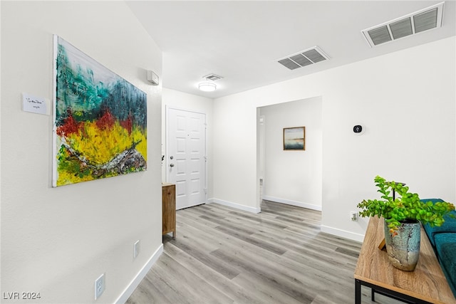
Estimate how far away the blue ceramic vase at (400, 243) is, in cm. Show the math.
Edges: (403, 221), (404, 271)
Actual size: about 24.7 cm
Size in pixels = sqrt((404 - 403)^2 + (271 - 221)^2) = 50 px
Focal length: about 200 px
Depth = focal length * actual size / size in pixels = 200 * 24.7 / 50 = 98.8 cm
